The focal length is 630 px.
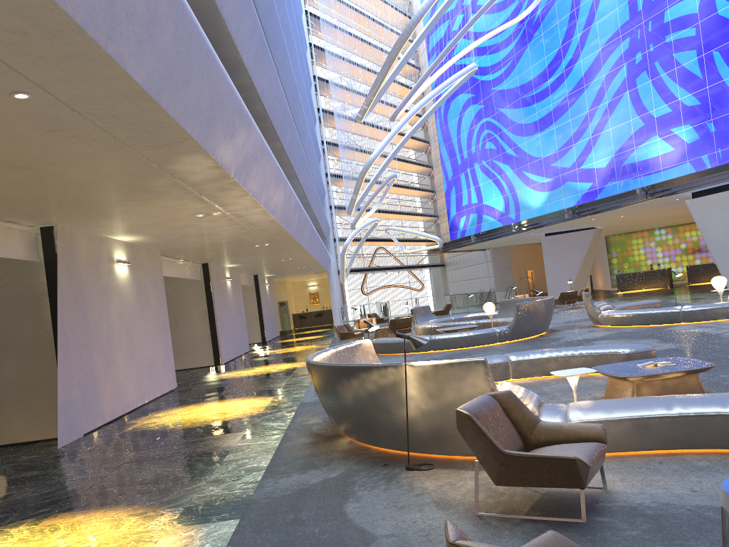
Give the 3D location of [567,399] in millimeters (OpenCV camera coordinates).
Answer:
(2630, 1361, 8192)

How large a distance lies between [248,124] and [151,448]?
14.8ft

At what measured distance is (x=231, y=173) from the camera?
27.0 ft

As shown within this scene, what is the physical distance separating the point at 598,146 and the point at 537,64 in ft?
22.6

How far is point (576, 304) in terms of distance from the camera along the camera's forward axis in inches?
1198

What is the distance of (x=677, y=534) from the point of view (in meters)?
3.81

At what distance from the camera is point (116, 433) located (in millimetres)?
10066

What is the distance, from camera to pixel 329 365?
6.81 metres

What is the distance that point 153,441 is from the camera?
895 centimetres

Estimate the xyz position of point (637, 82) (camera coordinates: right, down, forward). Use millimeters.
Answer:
(12084, -9383, 27928)

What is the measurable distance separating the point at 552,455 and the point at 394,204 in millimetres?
55153

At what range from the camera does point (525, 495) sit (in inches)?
190

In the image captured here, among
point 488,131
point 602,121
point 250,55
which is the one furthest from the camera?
point 488,131

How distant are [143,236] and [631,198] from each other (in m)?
22.6

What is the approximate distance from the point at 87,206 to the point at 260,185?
8.73ft

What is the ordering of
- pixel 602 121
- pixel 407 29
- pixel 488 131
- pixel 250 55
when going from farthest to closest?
pixel 488 131, pixel 602 121, pixel 407 29, pixel 250 55

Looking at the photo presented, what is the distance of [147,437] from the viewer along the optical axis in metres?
9.34

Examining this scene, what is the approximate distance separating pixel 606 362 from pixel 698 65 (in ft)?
67.5

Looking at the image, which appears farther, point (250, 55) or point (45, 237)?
point (250, 55)

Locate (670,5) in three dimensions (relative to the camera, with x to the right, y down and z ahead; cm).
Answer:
(1250, -1181, 2574)

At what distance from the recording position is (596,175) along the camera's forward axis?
31.1 metres

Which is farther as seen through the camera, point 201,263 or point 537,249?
point 537,249

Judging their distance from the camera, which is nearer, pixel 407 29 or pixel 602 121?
pixel 407 29
